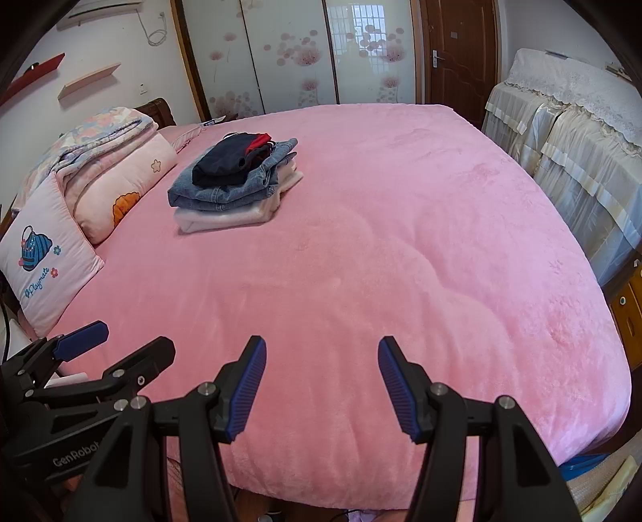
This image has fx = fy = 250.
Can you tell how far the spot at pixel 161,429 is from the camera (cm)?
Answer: About 6.2 centimetres.
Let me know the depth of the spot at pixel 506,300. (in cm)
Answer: About 31.0 centimetres.
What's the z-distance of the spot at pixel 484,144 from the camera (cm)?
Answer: About 69.5 centimetres.
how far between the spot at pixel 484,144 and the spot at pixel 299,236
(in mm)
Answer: About 836 millimetres.
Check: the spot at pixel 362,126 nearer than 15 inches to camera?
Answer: No.
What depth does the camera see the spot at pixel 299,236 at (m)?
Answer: About 0.464 metres.
